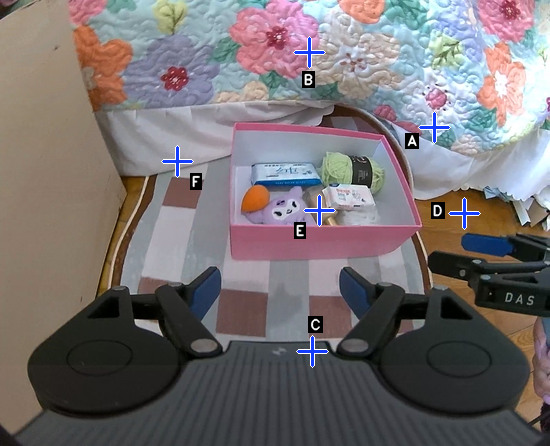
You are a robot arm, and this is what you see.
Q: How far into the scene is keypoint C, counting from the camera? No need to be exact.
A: Its depth is about 59 millimetres.
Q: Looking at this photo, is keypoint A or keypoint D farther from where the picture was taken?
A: I'd go with keypoint D.
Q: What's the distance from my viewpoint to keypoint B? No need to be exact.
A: 347 millimetres, roughly.
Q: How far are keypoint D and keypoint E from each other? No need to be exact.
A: 425 millimetres or so.
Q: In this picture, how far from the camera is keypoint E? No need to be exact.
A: Its depth is about 425 millimetres.
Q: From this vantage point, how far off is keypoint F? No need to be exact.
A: Approximately 448 millimetres.
